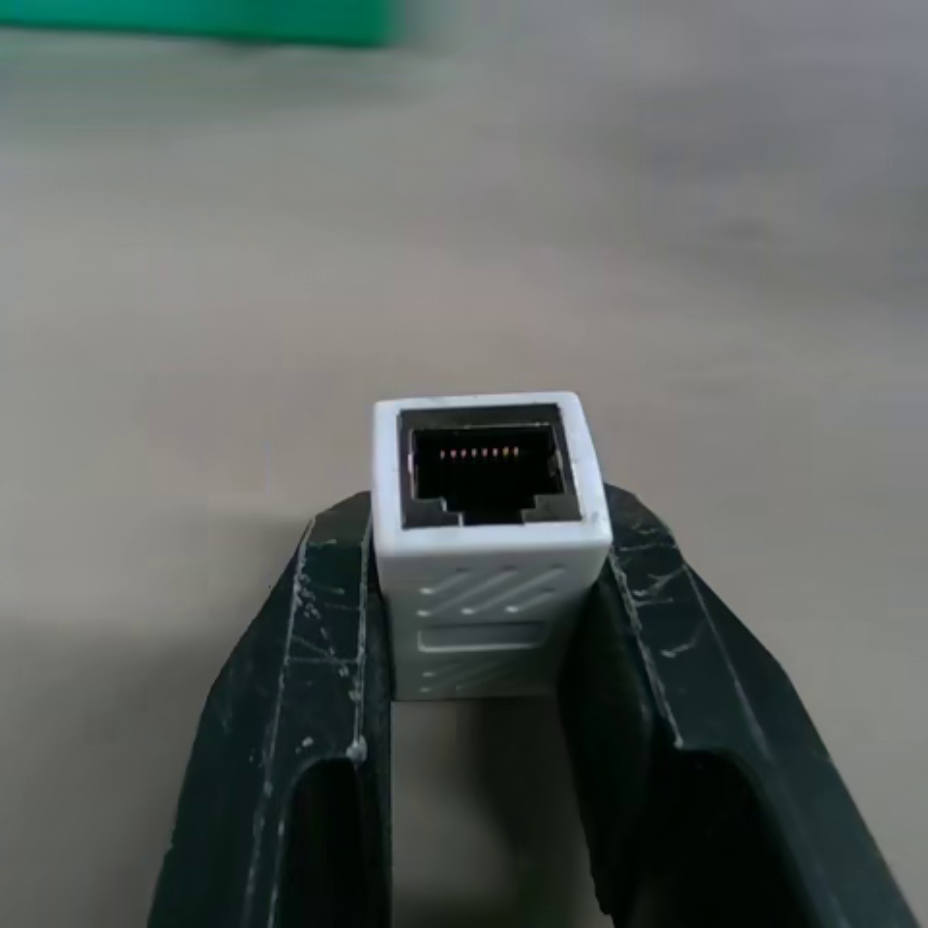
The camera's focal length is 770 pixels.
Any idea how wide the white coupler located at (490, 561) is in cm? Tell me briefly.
2.1 centimeters or so.
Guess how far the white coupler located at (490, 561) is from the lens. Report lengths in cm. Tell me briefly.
That's 7.0 centimeters.
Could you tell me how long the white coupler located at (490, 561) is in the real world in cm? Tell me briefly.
Estimated 3.4 centimeters.
